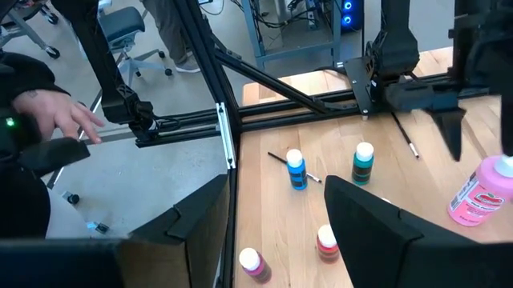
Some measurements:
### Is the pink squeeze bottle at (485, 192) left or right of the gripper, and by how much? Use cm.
right 29.4 centimeters

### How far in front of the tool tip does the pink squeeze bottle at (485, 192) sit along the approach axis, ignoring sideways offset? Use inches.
7.9 inches

